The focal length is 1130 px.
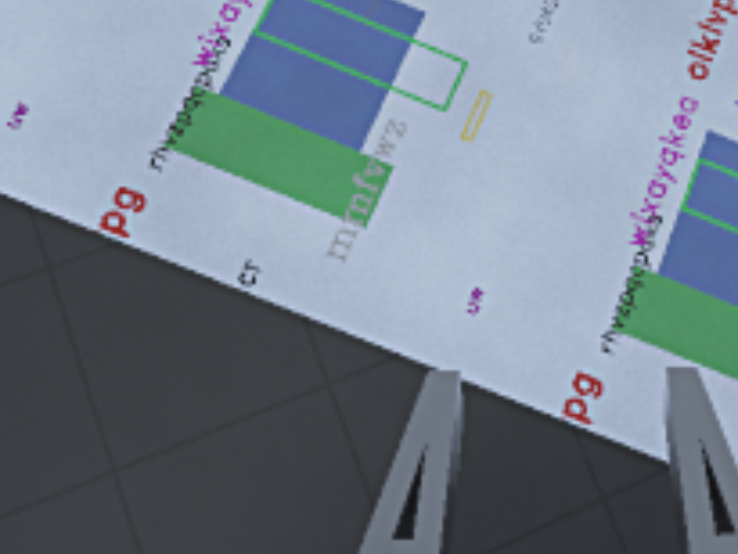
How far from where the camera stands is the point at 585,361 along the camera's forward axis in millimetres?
236

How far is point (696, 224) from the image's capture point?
0.793ft

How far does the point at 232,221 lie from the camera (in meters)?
0.24

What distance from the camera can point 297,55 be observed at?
250mm

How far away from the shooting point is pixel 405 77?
249 mm

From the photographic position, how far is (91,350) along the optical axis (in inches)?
9.39
